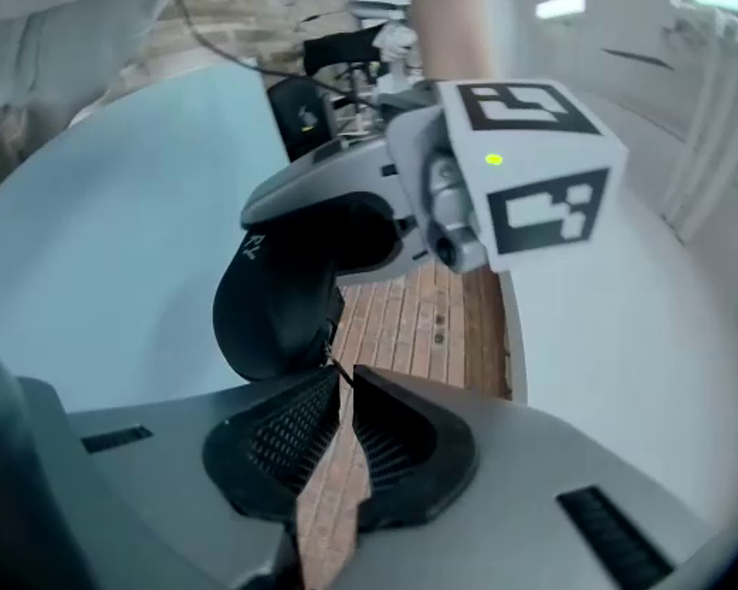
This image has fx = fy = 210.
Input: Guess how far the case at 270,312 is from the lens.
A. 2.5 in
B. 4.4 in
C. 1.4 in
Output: B
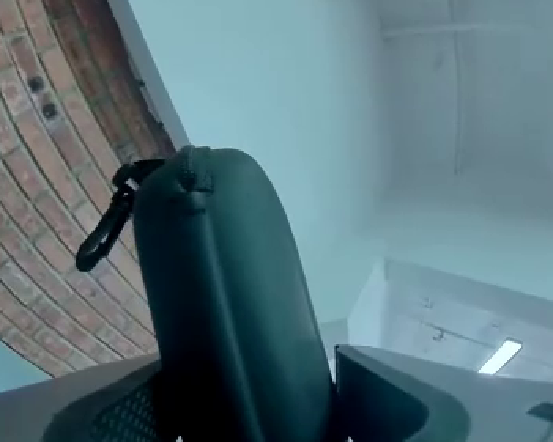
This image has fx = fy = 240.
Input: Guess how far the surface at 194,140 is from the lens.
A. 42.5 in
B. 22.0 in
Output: B
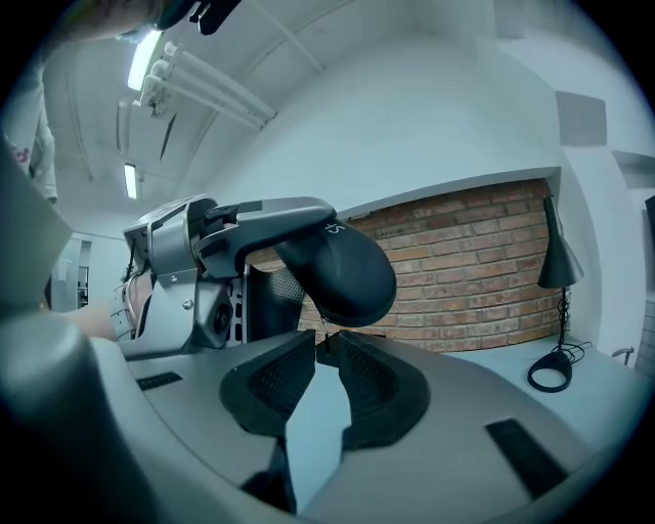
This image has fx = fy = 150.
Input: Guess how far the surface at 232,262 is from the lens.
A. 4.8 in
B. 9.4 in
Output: A
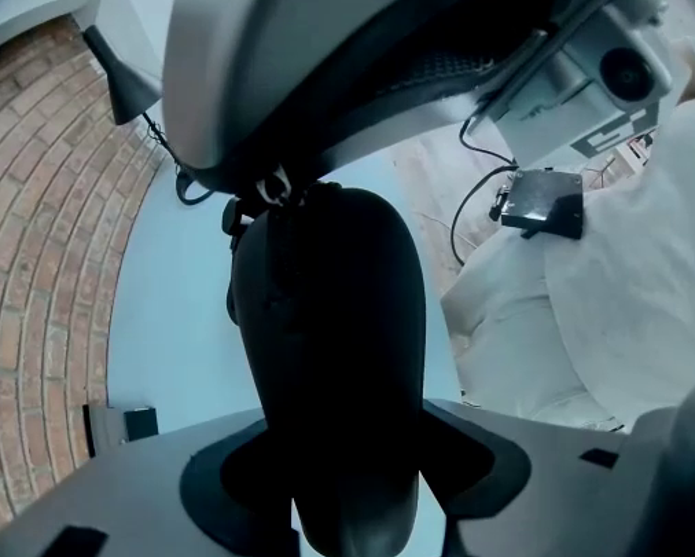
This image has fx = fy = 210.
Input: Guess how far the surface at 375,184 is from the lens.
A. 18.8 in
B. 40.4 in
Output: A
